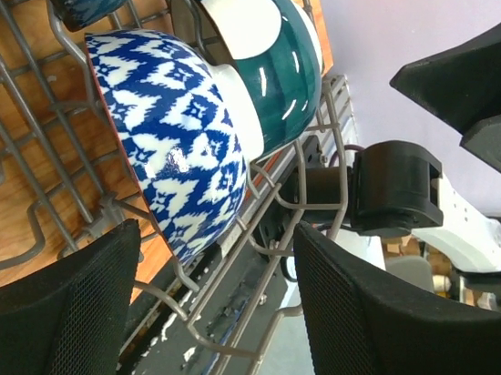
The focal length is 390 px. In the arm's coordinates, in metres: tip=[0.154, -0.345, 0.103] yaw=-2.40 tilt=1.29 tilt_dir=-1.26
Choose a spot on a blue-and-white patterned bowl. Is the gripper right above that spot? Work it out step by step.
Blue-and-white patterned bowl: at (159, 91)
Spot straight below the gripper: (199, 228)
Offset right in the image ≈ -0.028 m
Offset up in the image ≈ 0.046 m
Image right, in the arm's axes = (cos(yaw), sin(yaw)) = (cos(-2.40), sin(-2.40)) = (-0.737, -0.675)
Image up, in the arm's axes = (-sin(yaw), cos(yaw)) = (0.675, -0.737)
Move = offset right × image right + offset up × image up = -0.028 × (-0.737, -0.675) + 0.046 × (0.675, -0.737) = (0.052, -0.015) m
New position = tip + move = (0.154, -0.345) + (0.052, -0.015) = (0.206, -0.360) m
Length of the move = √(0.052² + (-0.015)²) = 0.054 m
Lined up (within 0.02 m)? 0.054 ≥ 0.02, so no
